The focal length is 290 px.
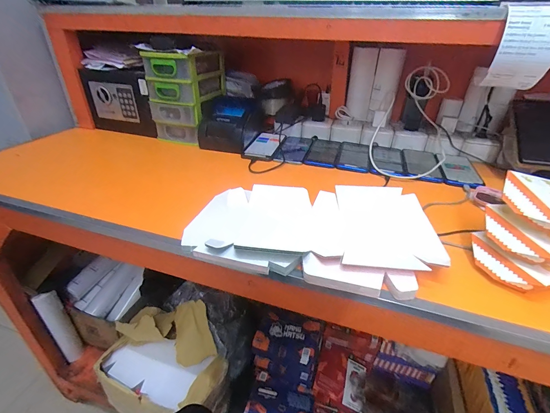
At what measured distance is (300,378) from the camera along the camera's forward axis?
2.797 ft

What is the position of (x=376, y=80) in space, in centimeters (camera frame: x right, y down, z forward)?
(28.5, -35.6, 81.2)

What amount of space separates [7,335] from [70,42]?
4.376ft

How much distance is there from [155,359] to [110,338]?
0.258 m

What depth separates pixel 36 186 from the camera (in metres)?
0.933

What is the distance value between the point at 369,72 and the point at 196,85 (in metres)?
0.476

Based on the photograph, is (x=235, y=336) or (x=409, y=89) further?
(x=235, y=336)

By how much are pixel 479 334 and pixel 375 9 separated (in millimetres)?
565

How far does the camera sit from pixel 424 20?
20.64 inches

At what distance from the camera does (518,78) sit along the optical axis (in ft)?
1.616

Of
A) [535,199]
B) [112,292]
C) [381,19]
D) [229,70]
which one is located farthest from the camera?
[112,292]

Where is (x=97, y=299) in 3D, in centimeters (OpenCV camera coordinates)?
(-60.6, 31.8, 98.5)

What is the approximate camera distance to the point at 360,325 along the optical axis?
0.386 m

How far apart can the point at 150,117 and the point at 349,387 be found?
0.999 metres

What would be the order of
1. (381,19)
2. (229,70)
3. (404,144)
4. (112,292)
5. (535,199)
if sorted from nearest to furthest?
(535,199)
(381,19)
(404,144)
(229,70)
(112,292)

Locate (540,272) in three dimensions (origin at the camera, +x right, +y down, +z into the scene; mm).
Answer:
(321, 80, 349)

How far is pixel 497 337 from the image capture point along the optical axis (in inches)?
13.01

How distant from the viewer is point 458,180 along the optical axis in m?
0.608

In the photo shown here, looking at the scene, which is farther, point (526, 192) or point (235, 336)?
point (235, 336)

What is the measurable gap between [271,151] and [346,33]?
303mm

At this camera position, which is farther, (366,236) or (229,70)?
(229,70)

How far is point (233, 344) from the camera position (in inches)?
36.91

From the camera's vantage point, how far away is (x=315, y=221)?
1.556 feet
